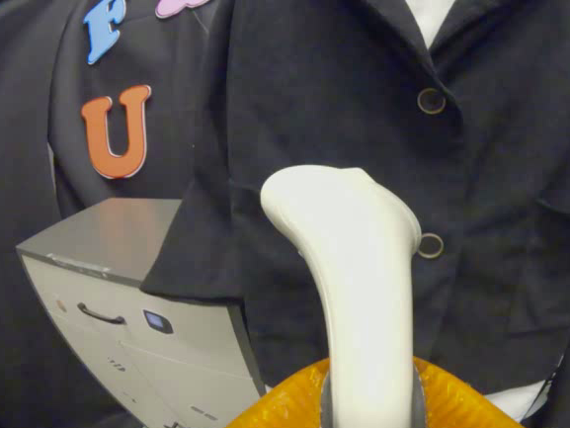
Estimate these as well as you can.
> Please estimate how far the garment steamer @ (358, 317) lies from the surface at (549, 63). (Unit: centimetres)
The estimated distance from the surface at (549, 63) to the garment steamer @ (358, 317) is 27.6cm.
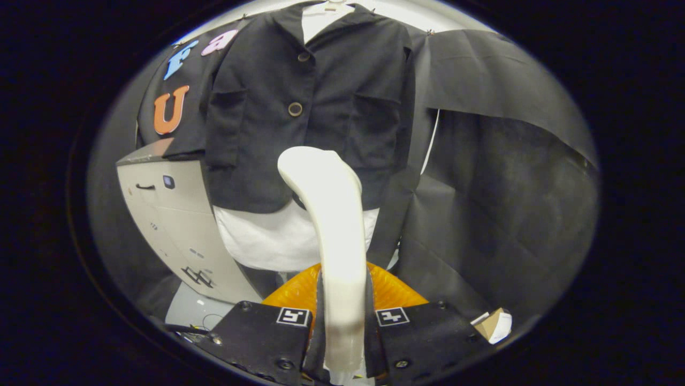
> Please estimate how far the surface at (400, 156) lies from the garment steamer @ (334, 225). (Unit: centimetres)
The estimated distance from the garment steamer @ (334, 225) to the surface at (400, 156) is 33.9cm.
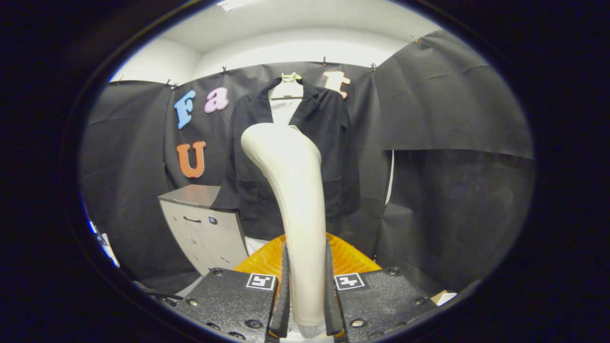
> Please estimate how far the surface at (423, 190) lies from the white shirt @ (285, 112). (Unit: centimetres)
The estimated distance from the white shirt @ (285, 112) to the surface at (423, 190) is 77.1cm.
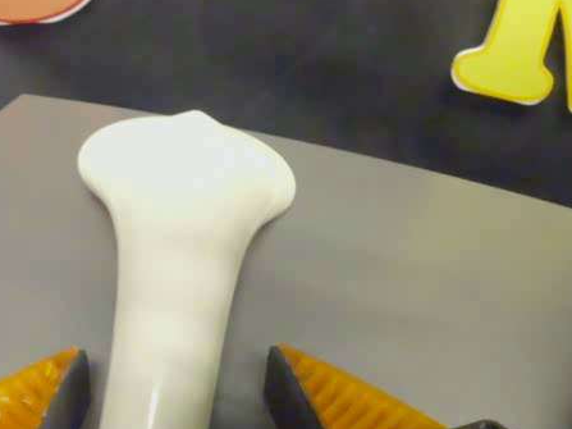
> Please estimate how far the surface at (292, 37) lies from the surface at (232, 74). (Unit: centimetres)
The estimated distance from the surface at (232, 74) to the surface at (292, 37) is 7.6cm.
